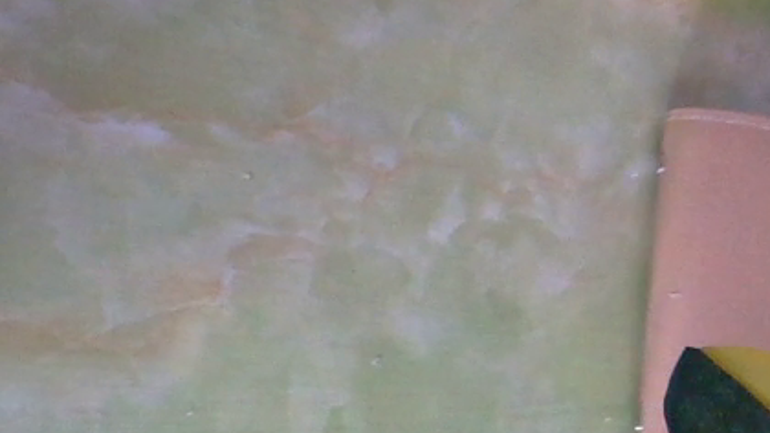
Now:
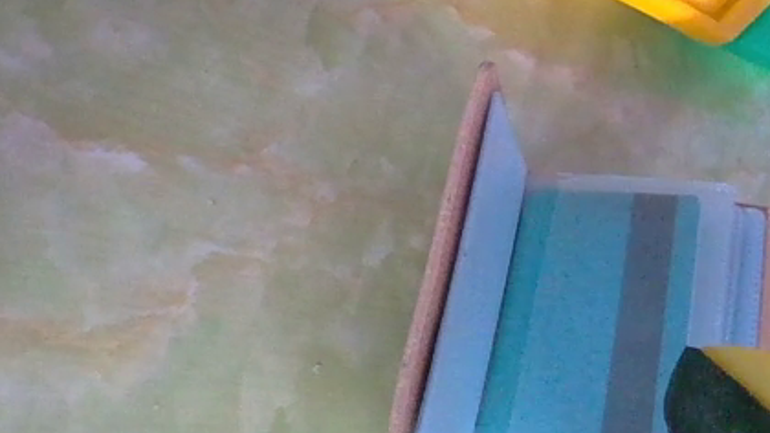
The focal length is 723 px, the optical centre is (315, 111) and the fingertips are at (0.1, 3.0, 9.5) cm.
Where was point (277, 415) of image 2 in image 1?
[332, 416]
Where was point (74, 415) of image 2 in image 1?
[96, 426]
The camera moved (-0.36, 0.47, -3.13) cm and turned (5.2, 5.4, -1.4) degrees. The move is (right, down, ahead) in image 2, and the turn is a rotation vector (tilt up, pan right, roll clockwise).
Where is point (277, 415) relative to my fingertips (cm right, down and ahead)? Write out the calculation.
Same point in image 1: (332, 416)
Lens distortion: small
Corrected for the turn = (332, 416) rotated by (-5.2, -5.4, 1.4) degrees = (254, 497)
Parallax in y = 497 - 415 = 82 px
Pixels from centre = 497 - 111 = 386 px
Depth = (focal length * move down - pixels from centre * move ahead) / parallax = (723 * 0.47 - 386 * (-3.13)) / 82 = (339.81 - (-1208.18)) / 82 = 1547.99 / 82 = 18.9 cm
Right of the camera = (x - centre x) * depth / focal length = (277 - 315) * 18.9 / 723 = -1.0 cm
Down from the camera = (y - centre y) * depth / focal length = (415 - 111) * 18.9 / 723 = 7.9 cm
Offset = (right, down, depth) - fingertips = (-1.0, 7.9, 18.9) - (0.1, 3.0, 9.5) = (-1.1, 4.9, 9.4) cm
Would the fingertips close on that exact spot? no
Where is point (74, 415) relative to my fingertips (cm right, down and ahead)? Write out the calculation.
Same point in image 1: (96, 426)
Lens distortion: small
Corrected for the turn = (96, 426) rotated by (-5.2, -5.4, 1.4) degrees = (-2, 514)
Parallax in y = 514 - 415 = 99 px
Pixels from centre = 514 - 111 = 403 px
Depth = (focal length * move down - pixels from centre * move ahead) / parallax = (723 * 0.47 - 403 * (-3.13)) / 99 = (339.81 - (-1261.39)) / 99 = 1601.2 / 99 = 16.2 cm
Right of the camera = (x - centre x) * depth / focal length = (74 - 315) * 16.2 / 723 = -5.4 cm
Down from the camera = (y - centre y) * depth / focal length = (415 - 111) * 16.2 / 723 = 6.8 cm
Offset = (right, down, depth) - fingertips = (-5.4, 6.8, 16.2) - (0.1, 3.0, 9.5) = (-5.5, 3.8, 6.7) cm
Would the fingertips close on that exact spot? no
